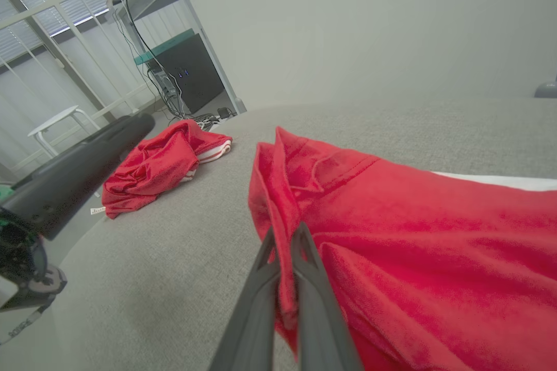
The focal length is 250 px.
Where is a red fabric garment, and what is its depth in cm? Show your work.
Pixel: (160, 164)
Edges: (102, 197), (213, 133)
Size in pixels = sqrt((213 - 102)**2 + (197 - 133)**2) = 128 px
Physical size ~ 18.6 cm
Distance from the camera = focal length * physical size / size in pixels = 250 * 18.6 / 128 = 36.3 cm
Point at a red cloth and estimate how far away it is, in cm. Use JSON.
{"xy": [441, 237], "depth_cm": 12.3}
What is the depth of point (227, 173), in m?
0.339
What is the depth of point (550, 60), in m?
0.421
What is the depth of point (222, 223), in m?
0.264
